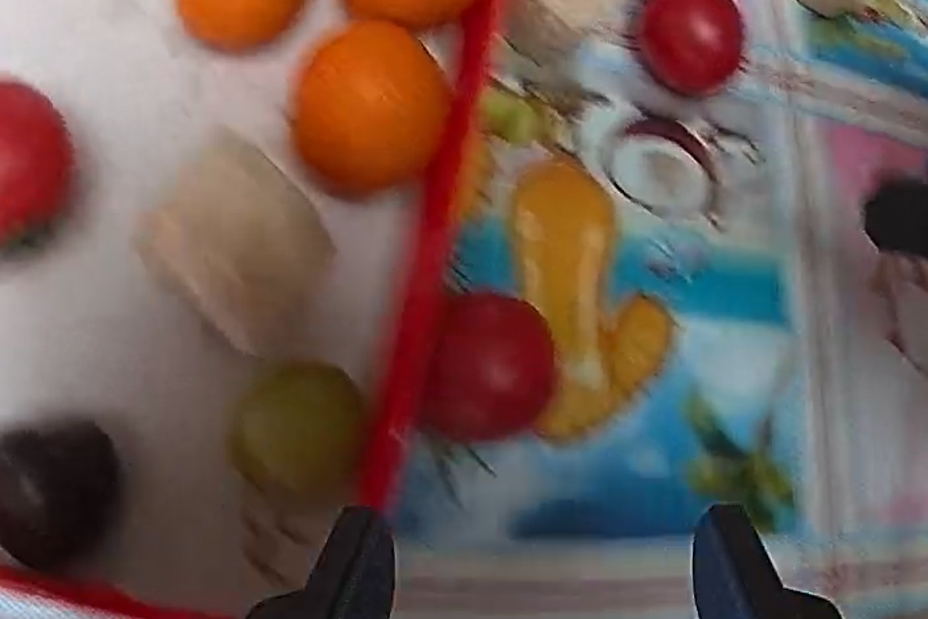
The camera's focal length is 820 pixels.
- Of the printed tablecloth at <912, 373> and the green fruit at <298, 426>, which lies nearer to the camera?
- Between the printed tablecloth and the green fruit at <298, 426>, the one that comes first in depth is the green fruit.
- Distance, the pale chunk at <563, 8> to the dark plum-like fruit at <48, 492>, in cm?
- The estimated distance from the dark plum-like fruit at <48, 492> to the pale chunk is 15.6 centimeters.
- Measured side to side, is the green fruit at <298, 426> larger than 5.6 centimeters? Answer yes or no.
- No.
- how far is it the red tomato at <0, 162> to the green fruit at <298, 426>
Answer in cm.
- Measured in 3D, the distance from the red tomato to the green fruit at <298, 426> is 7.4 centimeters.
